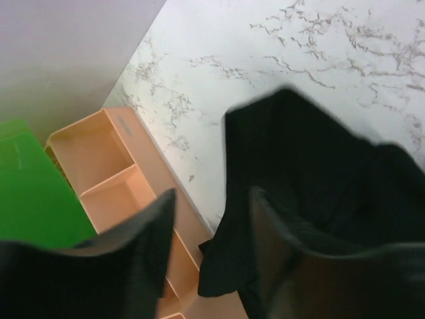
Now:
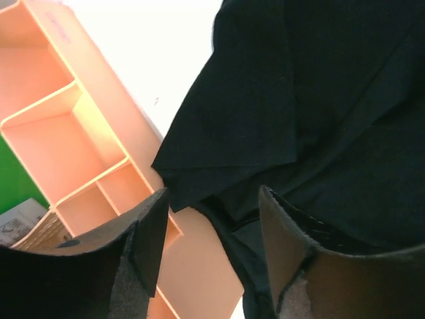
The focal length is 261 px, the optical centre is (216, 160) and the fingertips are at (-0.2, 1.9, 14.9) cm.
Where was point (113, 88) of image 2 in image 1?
[159, 167]
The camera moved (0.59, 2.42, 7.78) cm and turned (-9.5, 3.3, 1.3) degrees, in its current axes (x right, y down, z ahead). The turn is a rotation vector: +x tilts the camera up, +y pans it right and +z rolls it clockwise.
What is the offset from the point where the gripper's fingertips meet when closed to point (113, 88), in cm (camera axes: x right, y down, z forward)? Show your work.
In image 1: (159, 167)
Lens distortion: small
Corrected for the turn = (159, 167) rotated by (9.5, -3.3, -1.3) degrees = (142, 125)
Parallax in y = 125 - 88 = 37 px
Pixels from centre = 125 - 160 = -35 px
Depth = (focal length * move down - pixels from centre * move ahead) / parallax = (261 * 2.42 - (-35) * 7.78) / 37 = (631.62 - (-272.3)) / 37 = 903.92 / 37 = 24.4 cm
Right of the camera = (x - centre x) * depth / focal length = (113 - 216) * 24.4 / 261 = -9.6 cm
Down from the camera = (y - centre y) * depth / focal length = (88 - 160) * 24.4 / 261 = -6.7 cm
From the fingertips = (right, down, depth) - fingertips = (-9.6, -6.7, 24.4) - (-0.2, 1.9, 14.9) = (-9.4, -8.6, 9.5) cm
Would the fingertips close on that exact spot? no
